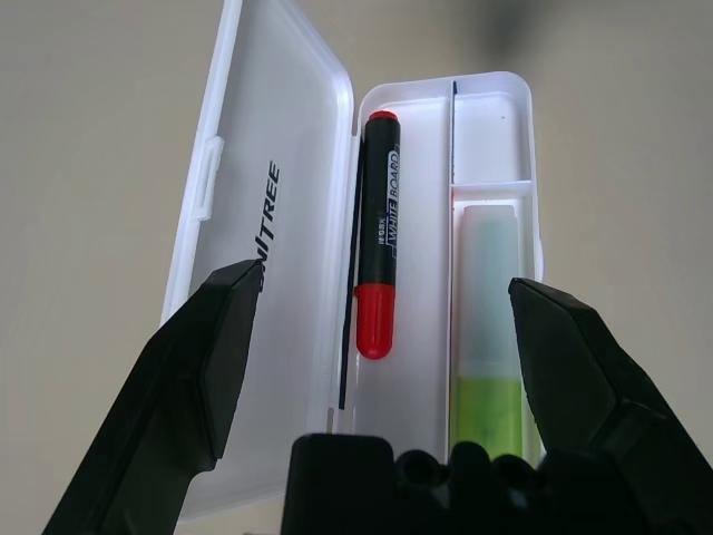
The breadth of the red marker is about 0.7 inches.
A straight line from the red marker to the green-and-white bar would be 2.3 inches long.
The length of the red marker is about 5.0 inches.
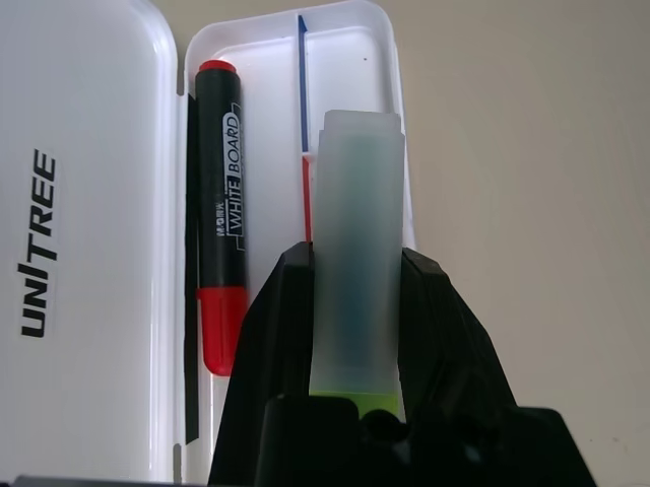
A straight line from the red marker to the light green-and-white bar would be 2.5 inches long.
